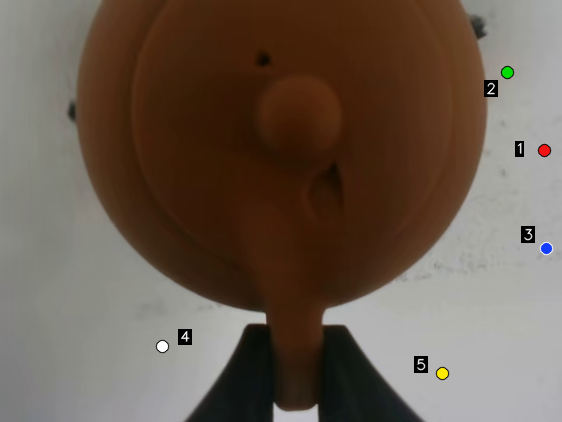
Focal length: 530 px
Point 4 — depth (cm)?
21.1 cm

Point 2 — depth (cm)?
20.1 cm

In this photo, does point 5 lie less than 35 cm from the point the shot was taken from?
yes

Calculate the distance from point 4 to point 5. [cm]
11.3 cm

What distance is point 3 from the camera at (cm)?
21.4 cm

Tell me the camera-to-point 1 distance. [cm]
20.7 cm

